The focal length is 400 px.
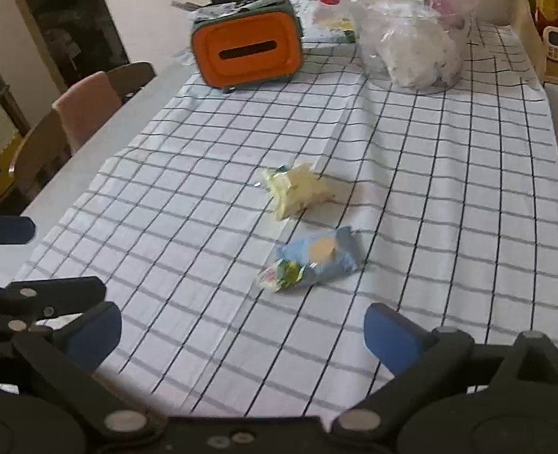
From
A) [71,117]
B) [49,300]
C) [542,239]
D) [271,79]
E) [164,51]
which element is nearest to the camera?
[49,300]

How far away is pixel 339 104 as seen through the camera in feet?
2.006

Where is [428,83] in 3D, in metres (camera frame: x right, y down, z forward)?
(0.247, -0.230, 0.584)

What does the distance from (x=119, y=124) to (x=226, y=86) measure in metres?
0.226

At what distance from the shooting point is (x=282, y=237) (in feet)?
1.500

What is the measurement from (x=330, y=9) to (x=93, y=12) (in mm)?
2845

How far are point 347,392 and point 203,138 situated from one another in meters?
0.447

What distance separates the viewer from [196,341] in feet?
1.264

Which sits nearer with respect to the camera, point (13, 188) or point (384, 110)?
point (384, 110)

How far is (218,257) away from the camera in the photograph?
1.487 feet

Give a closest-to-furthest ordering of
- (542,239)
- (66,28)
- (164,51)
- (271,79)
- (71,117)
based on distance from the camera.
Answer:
(542,239)
(271,79)
(71,117)
(164,51)
(66,28)

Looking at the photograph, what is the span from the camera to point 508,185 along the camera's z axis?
0.443m

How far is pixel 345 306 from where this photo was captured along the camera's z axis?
1.260ft

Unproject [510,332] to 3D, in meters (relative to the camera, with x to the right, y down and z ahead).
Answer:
(0.224, 0.102, 0.325)

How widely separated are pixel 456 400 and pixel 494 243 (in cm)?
39.4

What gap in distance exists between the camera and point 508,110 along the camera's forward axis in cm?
53.7

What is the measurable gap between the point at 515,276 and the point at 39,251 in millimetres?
624

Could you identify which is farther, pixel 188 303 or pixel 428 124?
pixel 428 124

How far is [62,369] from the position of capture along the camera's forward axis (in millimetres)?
67

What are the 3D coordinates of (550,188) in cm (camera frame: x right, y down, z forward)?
(35.3, -4.6, 42.4)

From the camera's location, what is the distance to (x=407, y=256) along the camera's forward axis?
16.10 inches

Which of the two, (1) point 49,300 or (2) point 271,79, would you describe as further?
(2) point 271,79

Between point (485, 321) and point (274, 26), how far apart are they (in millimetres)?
541
